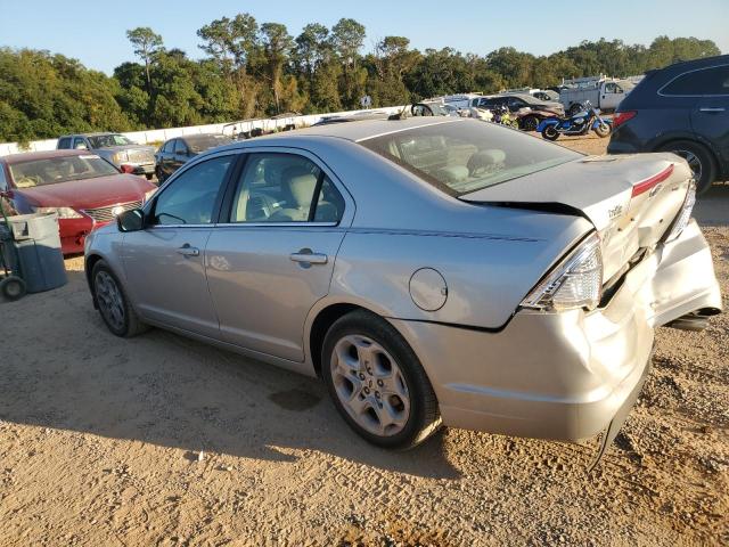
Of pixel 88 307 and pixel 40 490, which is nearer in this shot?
pixel 40 490

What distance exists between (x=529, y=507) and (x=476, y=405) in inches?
18.8

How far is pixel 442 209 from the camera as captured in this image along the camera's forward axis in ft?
8.57

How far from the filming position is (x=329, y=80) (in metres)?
75.1

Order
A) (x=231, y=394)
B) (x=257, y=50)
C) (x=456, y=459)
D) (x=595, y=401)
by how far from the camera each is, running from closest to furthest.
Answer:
(x=595, y=401) < (x=456, y=459) < (x=231, y=394) < (x=257, y=50)

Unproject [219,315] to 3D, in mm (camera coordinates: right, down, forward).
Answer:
(-919, 263, 3775)

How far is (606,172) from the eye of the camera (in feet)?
9.29

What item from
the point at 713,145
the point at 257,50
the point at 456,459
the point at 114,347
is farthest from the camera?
the point at 257,50

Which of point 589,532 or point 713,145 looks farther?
point 713,145

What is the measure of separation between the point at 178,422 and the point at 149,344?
58.8 inches

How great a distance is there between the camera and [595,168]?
118 inches

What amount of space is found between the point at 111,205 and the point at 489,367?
719 cm

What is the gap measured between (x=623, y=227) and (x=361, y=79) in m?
80.7

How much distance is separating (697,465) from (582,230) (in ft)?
4.18

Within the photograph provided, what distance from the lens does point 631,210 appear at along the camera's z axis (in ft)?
8.40

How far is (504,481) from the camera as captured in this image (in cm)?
270

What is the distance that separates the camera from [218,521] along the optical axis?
2650 mm

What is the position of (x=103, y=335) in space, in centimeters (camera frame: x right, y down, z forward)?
(-227, 54, 517)

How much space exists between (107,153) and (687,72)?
14.5 m

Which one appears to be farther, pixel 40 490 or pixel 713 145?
pixel 713 145

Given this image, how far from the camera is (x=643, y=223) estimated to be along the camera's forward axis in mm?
2766

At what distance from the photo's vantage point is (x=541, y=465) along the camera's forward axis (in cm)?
278

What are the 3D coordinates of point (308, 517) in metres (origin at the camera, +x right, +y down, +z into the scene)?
(-0.25, 1.07, 2.61)
